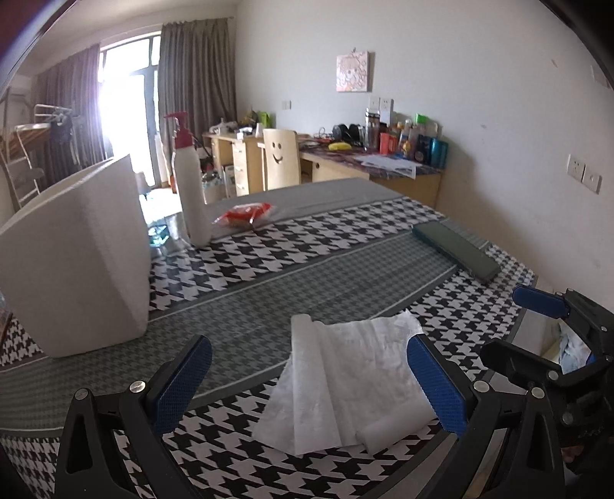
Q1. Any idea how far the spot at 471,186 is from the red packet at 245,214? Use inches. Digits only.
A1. 41.3

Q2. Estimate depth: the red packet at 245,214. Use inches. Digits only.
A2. 14.2

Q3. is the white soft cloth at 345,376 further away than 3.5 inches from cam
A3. Yes.

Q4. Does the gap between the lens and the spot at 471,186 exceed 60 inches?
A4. No.

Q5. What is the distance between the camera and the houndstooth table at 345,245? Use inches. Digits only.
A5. 13.1

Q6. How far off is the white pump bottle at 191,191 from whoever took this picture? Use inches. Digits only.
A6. 10.8

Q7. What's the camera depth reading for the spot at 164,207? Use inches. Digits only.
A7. 92.3

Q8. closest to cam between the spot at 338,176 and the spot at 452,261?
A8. spot at 452,261

